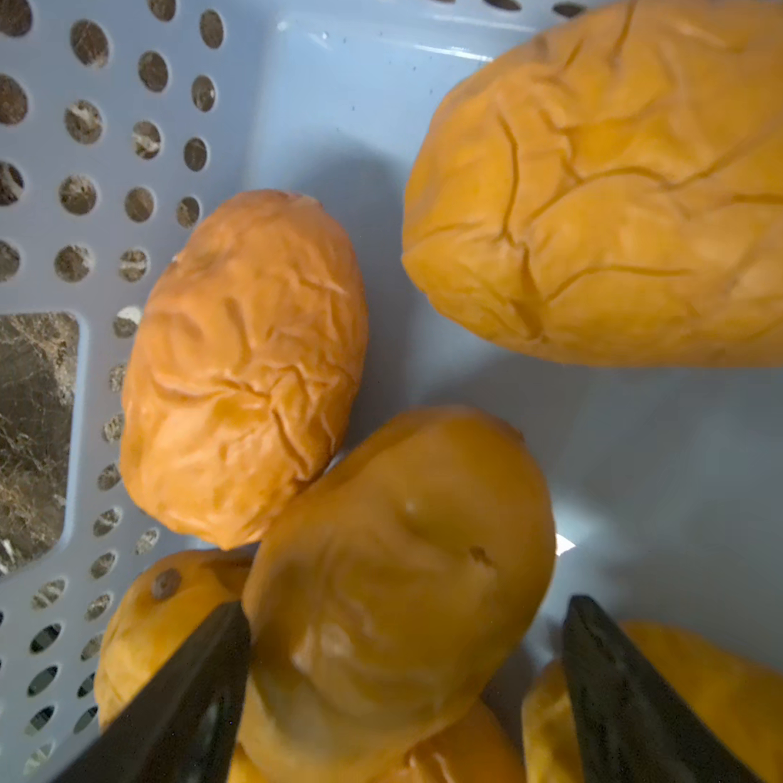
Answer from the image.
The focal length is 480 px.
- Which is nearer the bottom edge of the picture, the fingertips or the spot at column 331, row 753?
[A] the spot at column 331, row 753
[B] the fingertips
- A
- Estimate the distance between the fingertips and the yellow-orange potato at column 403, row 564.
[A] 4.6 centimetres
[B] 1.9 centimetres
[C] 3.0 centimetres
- B
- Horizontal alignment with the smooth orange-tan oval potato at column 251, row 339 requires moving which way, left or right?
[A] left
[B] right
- A
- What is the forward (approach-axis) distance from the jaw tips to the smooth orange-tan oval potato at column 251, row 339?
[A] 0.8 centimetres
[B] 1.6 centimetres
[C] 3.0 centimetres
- C
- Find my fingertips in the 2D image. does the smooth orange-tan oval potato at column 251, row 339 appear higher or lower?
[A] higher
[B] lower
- A
